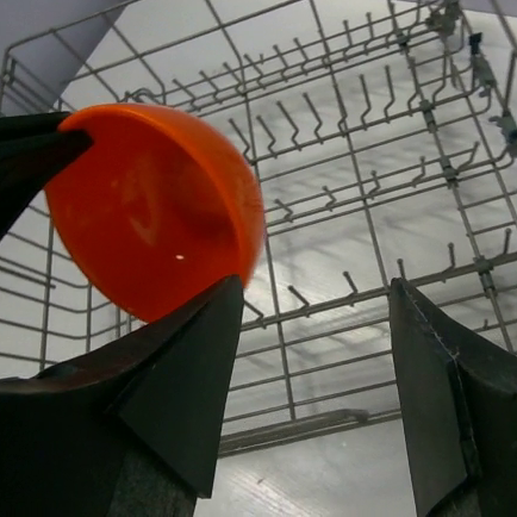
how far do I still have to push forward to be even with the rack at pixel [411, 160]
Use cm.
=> In the gripper's forward direction, the gap from the tips to the rack at pixel [411, 160] measures 29.8 centimeters.
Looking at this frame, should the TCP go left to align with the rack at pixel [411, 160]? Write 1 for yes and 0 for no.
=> 0
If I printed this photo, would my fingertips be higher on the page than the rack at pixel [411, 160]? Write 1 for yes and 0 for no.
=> 0.
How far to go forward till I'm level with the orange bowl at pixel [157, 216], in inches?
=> For the fingertips to be even with the orange bowl at pixel [157, 216], the arm must advance 3.3 inches.
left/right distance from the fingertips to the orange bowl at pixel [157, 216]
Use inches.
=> Taken left-right from the claw, the orange bowl at pixel [157, 216] is located 3.5 inches to the left.
